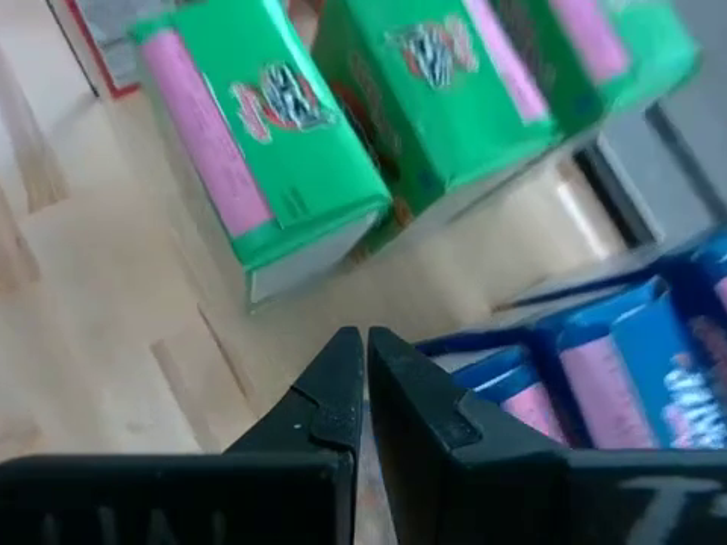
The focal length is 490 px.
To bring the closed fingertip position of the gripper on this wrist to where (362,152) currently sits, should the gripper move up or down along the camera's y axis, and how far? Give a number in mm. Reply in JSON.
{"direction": "up", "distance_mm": 50}

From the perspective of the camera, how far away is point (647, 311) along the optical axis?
0.446 ft

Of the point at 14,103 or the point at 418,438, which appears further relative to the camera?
the point at 14,103

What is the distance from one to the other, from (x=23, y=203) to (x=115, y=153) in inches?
3.02

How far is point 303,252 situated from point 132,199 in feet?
0.966

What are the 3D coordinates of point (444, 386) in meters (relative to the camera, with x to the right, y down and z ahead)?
(0.012, 0.018, 0.078)

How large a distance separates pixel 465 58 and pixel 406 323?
27.9cm

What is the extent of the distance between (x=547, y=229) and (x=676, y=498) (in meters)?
0.434

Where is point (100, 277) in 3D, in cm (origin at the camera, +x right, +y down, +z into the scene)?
(-19.4, 0.4, 35.3)

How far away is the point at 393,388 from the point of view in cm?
8.0

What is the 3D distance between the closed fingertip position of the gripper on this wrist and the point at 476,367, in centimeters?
3.6

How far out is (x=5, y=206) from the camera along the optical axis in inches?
13.64

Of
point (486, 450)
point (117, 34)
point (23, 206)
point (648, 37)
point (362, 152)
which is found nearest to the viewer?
point (486, 450)

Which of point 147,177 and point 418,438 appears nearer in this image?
point 418,438

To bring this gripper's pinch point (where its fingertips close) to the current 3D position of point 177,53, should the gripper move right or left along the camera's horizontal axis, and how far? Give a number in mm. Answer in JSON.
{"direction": "left", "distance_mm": 48}

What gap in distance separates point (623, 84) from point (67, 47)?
1.350 feet

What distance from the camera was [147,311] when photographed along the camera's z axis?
356mm

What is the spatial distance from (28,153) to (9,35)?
0.103 metres

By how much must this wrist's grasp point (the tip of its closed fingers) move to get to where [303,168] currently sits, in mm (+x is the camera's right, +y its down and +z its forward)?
(-17, -44, 13)

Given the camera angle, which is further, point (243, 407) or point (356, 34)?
point (243, 407)

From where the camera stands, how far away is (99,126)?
0.375 meters

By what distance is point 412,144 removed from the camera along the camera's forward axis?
0.139m

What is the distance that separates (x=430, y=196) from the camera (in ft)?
0.472

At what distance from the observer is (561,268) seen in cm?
44.1

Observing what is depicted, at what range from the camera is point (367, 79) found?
0.474ft

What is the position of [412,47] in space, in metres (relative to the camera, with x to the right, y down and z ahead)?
(0.013, -0.062, 0.137)

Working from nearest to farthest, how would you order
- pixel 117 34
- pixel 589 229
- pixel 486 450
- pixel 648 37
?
pixel 486 450 → pixel 648 37 → pixel 117 34 → pixel 589 229
